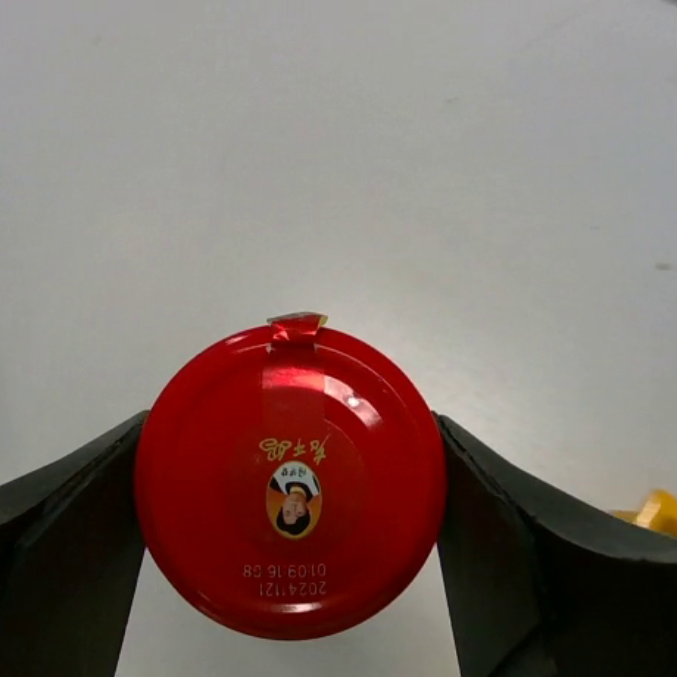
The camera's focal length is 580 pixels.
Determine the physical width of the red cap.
Edge to edge, the red cap spans 6.1 centimeters.
